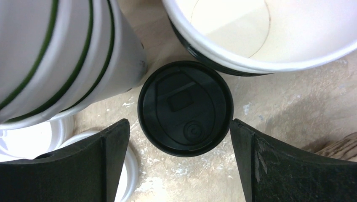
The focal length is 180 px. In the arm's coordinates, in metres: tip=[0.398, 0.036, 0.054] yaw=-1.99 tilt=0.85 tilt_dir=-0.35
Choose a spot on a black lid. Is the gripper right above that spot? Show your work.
Black lid: pixel (185, 107)
Going straight down, the gripper lands at: (181, 121)
Offset right in the picture ≈ 0.004 m
Offset up in the picture ≈ 0.011 m
Picture right, in the arm's axes = (cos(yaw), sin(yaw)) = (cos(-1.99), sin(-1.99)) = (-0.407, -0.913)
Picture up, in the arm's axes = (-sin(yaw), cos(yaw)) = (0.913, -0.407)
Move = offset right × picture right + offset up × picture up = 0.004 × (-0.407, -0.913) + 0.011 × (0.913, -0.407) = (0.008, -0.008) m
New position = tip + move = (0.398, 0.036) + (0.008, -0.008) = (0.406, 0.028) m
Length of the move = √(0.008² + (-0.008)²) = 0.011 m
Lined up (within 0.02 m)? 0.011 < 0.02, so yes
